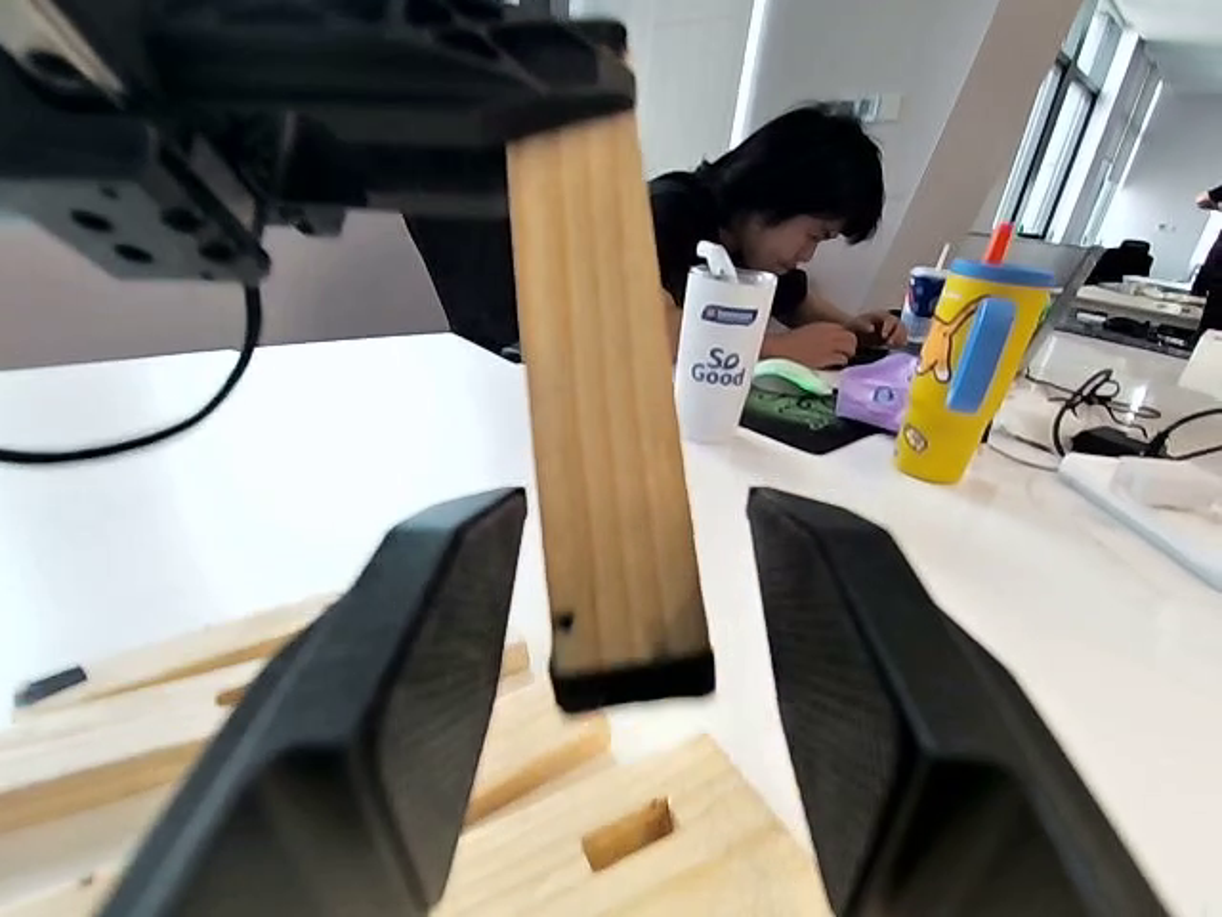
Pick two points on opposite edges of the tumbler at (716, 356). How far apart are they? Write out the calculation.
Real size ≈ 17.1 cm
Edges: (699, 442), (734, 266)
Size in pixels = √((734 - 699)² + (442 - 266)²) = 179 px
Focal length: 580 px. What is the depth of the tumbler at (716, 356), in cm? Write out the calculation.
Depth = focal length · real size / size in pixels = 580 · 17.1 / 179 = 55.4 cm
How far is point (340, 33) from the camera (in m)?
0.102
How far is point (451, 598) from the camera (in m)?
0.068
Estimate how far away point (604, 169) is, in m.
0.116
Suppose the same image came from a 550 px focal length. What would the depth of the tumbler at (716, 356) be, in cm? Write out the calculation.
Depth = focal length · real size / size in pixels = 550 · 17.1 / 179 = 52.5 cm
